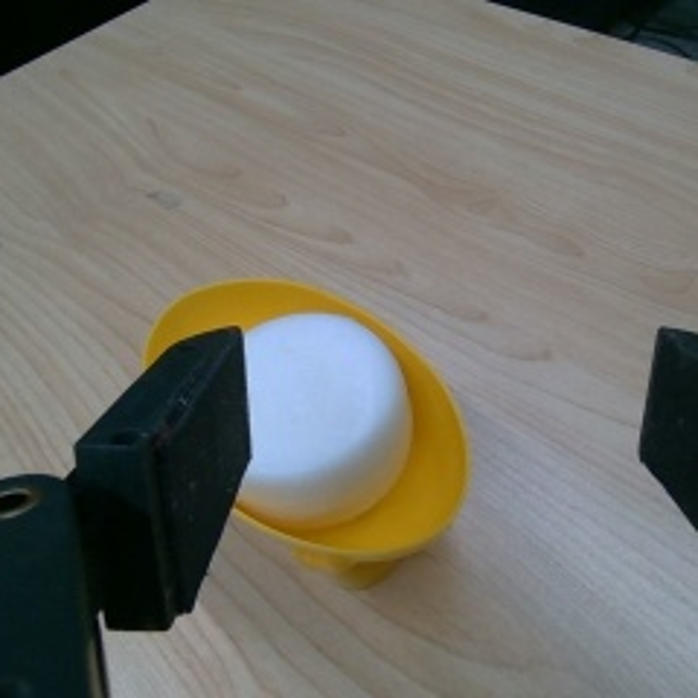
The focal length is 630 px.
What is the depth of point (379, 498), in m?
0.192
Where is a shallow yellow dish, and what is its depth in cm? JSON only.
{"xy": [356, 548], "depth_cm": 17.9}
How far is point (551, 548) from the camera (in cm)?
21.4
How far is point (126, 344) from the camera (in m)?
0.291
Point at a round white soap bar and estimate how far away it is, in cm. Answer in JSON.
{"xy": [324, 379], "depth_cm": 18.9}
